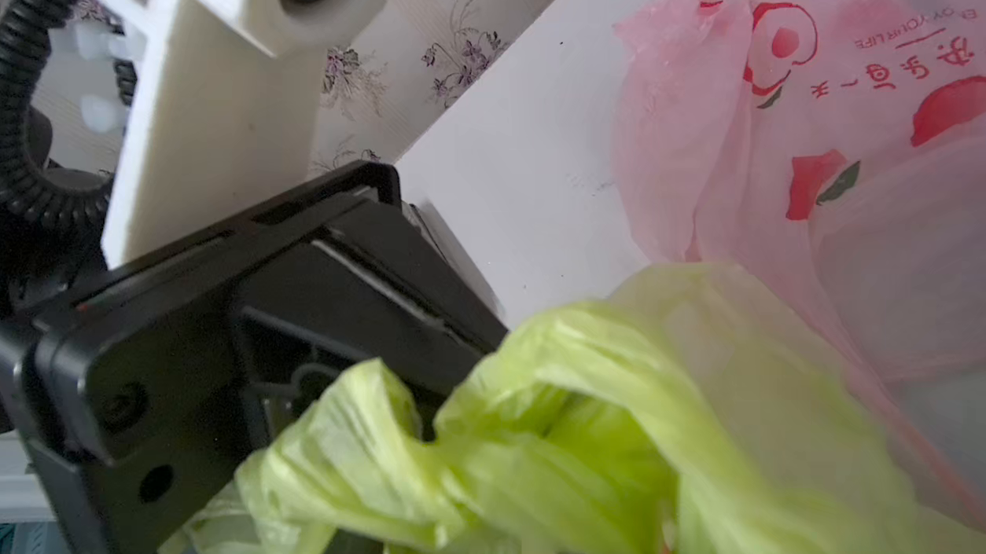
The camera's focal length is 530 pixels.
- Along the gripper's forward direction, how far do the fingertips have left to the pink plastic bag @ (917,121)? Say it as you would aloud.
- Ten inches
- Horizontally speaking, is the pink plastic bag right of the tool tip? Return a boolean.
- True
